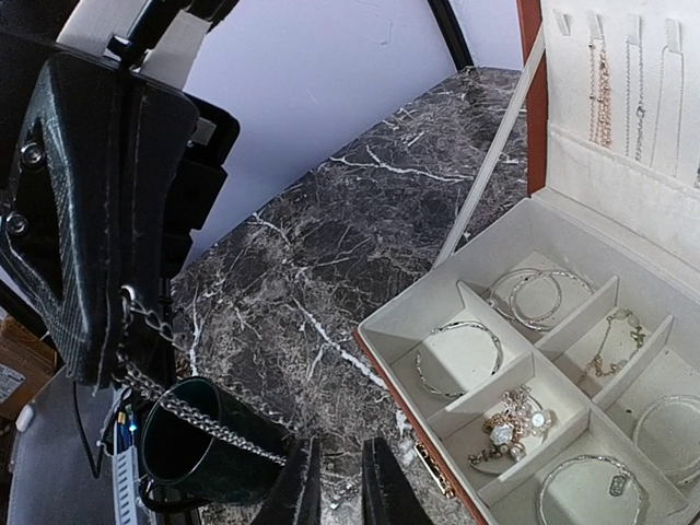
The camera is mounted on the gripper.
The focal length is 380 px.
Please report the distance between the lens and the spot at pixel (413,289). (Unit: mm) around 258 mm
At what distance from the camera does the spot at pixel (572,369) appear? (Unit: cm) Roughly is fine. around 21 cm
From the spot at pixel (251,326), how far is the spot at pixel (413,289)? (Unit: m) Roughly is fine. around 0.23 m
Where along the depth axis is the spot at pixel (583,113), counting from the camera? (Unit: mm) around 197 mm
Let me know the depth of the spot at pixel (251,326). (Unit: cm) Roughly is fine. around 42 cm
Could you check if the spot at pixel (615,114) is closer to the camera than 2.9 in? no
